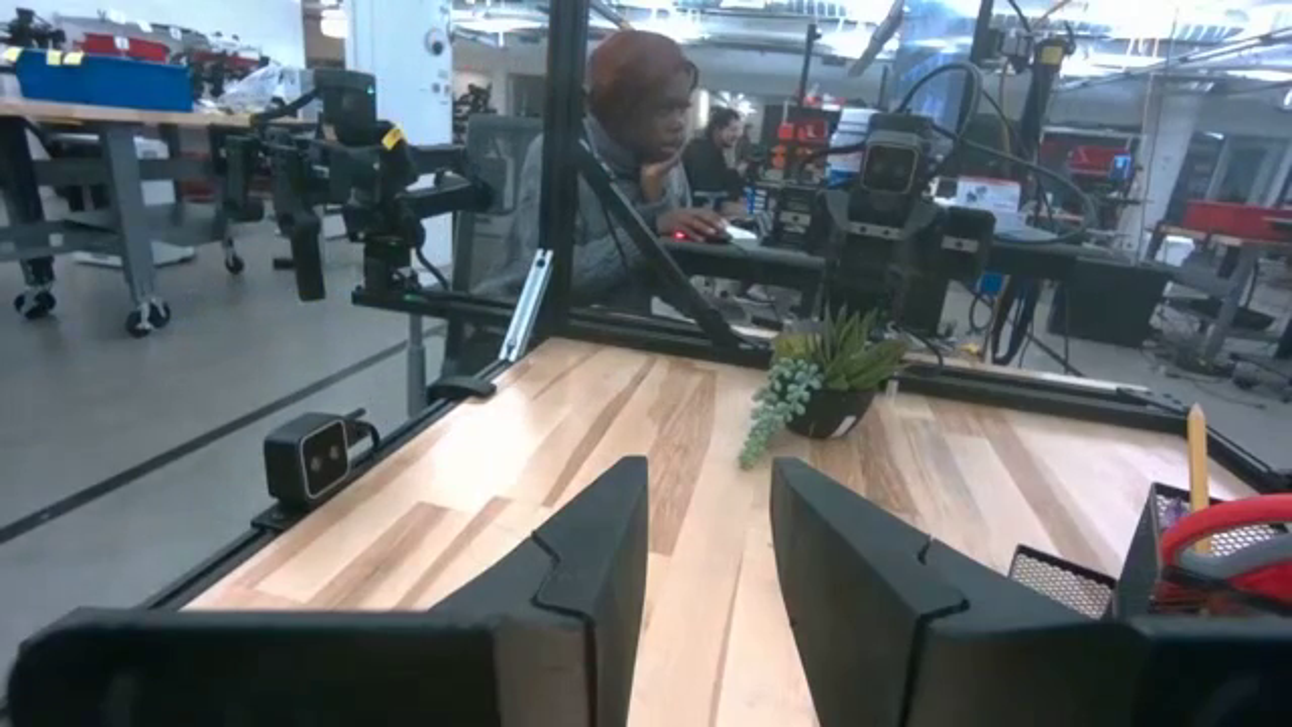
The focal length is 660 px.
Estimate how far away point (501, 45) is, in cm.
414.5
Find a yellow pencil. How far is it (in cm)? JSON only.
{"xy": [1200, 487], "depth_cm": 33.9}
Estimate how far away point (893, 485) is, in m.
0.54
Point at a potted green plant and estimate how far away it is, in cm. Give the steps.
Pixel: (832, 366)
Opposite edges: (753, 412), (903, 343)
Size in pixels = sqrt((903 - 753)^2 + (412 - 343)^2) = 165 px
Physical size ≈ 14.6 cm
Depth = focal length * physical size / size in pixels = 660 * 14.6 / 165 = 58.4 cm
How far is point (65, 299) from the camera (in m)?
3.46
